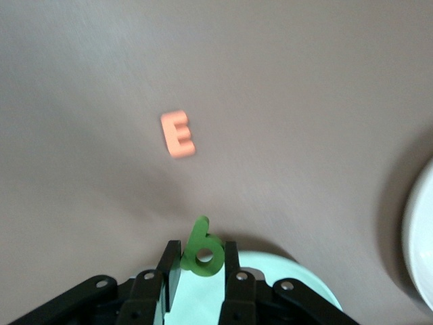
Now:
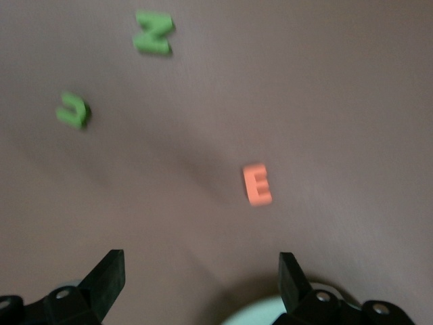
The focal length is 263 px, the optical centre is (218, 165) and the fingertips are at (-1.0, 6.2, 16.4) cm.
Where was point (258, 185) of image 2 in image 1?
[178, 134]
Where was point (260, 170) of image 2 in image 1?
[181, 118]
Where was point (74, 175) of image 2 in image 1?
out of view
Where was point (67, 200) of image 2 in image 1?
out of view
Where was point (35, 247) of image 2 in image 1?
out of view
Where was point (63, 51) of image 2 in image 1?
out of view
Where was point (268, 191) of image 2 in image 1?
[191, 141]
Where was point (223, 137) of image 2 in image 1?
[137, 84]
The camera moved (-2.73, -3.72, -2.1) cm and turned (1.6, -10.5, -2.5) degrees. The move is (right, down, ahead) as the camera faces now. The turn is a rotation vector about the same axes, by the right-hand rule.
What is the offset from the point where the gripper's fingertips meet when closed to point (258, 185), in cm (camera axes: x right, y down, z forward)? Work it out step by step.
Same point in image 1: (178, 134)
Lens distortion: small
Corrected for the turn = (178, 134) rotated by (-1.6, 10.5, 2.5) degrees = (228, 141)
Disparity in y = 141 - 185 = -44 px
Pixels from centre = 141 - 165 = -24 px
Depth = (focal length * move down - pixels from centre * move ahead) / disparity = (263 * (-3.72) - (-24) * (-2.1)) / (-44) = (-978.36 - 50.4) / (-44) = -1028.76 / (-44) = 23.4 cm
Right of the camera = (x - centre x) * depth / focal length = (258 - 218) * 23.4 / 263 = 3.6 cm
Down from the camera = (y - centre y) * depth / focal length = (185 - 165) * 23.4 / 263 = 1.8 cm
From the fingertips = (right, down, depth) - fingertips = (3.6, 1.8, 23.4) - (-1.0, 6.2, 16.4) = (4.6, -4.4, 7.0) cm
Would the fingertips close on that exact spot? no
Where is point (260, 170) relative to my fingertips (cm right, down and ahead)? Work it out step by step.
Same point in image 1: (181, 118)
Lens distortion: small
Corrected for the turn = (181, 118) rotated by (-1.6, 10.5, 2.5) degrees = (231, 125)
Disparity in y = 125 - 170 = -45 px
Pixels from centre = 125 - 165 = -40 px
Depth = (focal length * move down - pixels from centre * move ahead) / disparity = (263 * (-3.72) - (-40) * (-2.1)) / (-45) = (-978.36 - 84) / (-45) = -1062.36 / (-45) = 23.6 cm
Right of the camera = (x - centre x) * depth / focal length = (260 - 218) * 23.6 / 263 = 3.8 cm
Down from the camera = (y - centre y) * depth / focal length = (170 - 165) * 23.6 / 263 = 0.4 cm
From the fingertips = (right, down, depth) - fingertips = (3.8, 0.4, 23.6) - (-1.0, 6.2, 16.4) = (4.8, -5.8, 7.2) cm
Would the fingertips close on that exact spot? no
